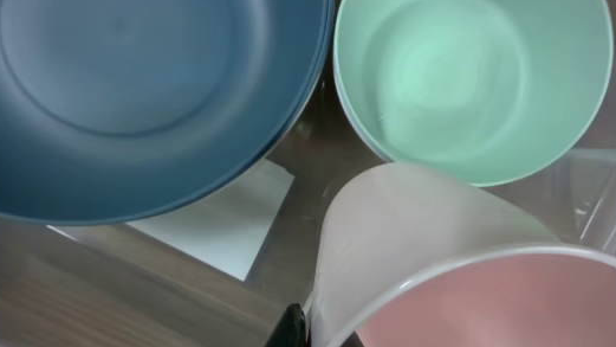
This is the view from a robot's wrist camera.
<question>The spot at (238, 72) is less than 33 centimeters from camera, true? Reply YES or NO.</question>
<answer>YES.</answer>
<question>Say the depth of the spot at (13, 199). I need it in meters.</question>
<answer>Roughly 0.163 meters.</answer>
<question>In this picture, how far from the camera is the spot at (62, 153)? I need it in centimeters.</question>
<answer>Roughly 19.6 centimeters.</answer>
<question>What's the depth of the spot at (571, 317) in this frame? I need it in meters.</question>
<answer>Roughly 0.100 meters.</answer>
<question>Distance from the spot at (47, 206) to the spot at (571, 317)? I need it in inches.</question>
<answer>Roughly 7.6 inches.</answer>
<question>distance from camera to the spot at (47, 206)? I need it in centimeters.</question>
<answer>Roughly 16.4 centimeters.</answer>
